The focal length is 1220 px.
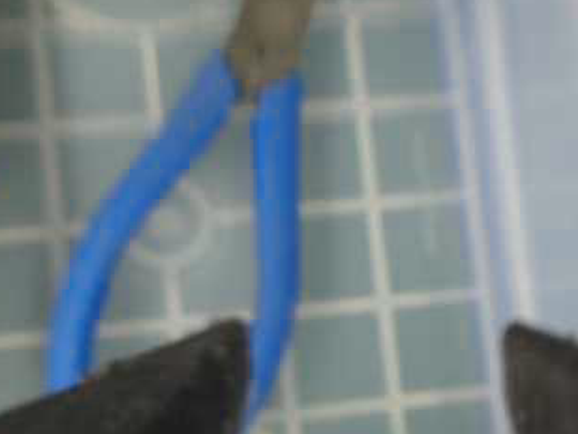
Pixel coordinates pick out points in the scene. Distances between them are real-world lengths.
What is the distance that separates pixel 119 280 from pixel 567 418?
0.199 m

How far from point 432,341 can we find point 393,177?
0.140ft

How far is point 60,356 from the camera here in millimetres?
287

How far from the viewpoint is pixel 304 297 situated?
12.02 inches

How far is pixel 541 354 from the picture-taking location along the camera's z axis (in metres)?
0.132

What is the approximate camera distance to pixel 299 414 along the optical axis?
0.300m

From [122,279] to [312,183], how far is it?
0.053 m

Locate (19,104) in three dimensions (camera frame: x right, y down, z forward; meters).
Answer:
(-0.066, -0.028, 0.312)

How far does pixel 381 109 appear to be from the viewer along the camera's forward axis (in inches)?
12.36

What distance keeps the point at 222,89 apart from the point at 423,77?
0.173ft

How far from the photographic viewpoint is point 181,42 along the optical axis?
1.034 feet

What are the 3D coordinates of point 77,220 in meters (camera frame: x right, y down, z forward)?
(-0.052, 0.001, 0.308)

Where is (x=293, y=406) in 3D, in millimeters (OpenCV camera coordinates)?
(1, 47, 301)

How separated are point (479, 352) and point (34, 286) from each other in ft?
0.365

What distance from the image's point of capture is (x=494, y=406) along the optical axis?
302mm

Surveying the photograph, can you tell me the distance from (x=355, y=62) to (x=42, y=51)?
7.8cm

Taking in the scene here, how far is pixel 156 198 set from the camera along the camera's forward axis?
29.8 centimetres

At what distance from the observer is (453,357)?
304mm
